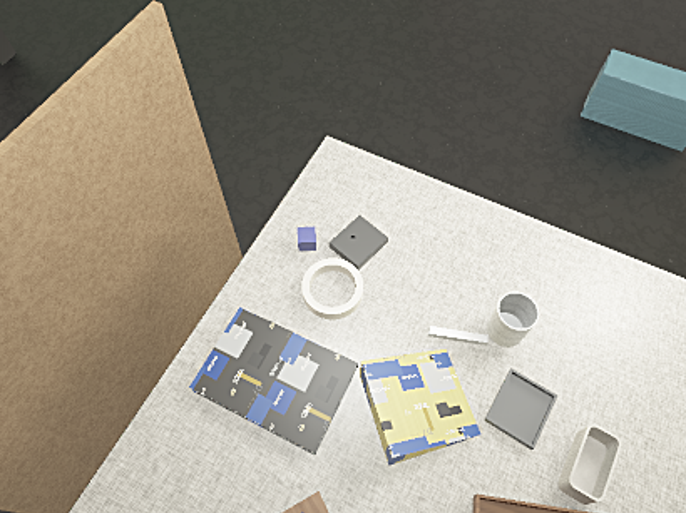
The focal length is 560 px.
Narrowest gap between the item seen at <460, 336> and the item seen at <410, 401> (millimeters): 16
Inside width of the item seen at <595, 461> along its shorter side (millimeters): 41
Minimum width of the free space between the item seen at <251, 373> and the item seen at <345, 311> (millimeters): 47
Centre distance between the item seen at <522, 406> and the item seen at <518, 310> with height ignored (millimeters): 124
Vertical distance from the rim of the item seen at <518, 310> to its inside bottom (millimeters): 73
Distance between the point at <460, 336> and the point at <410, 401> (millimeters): 143
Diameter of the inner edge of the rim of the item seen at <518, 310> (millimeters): 57
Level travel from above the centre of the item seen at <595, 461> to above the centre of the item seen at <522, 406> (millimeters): 111
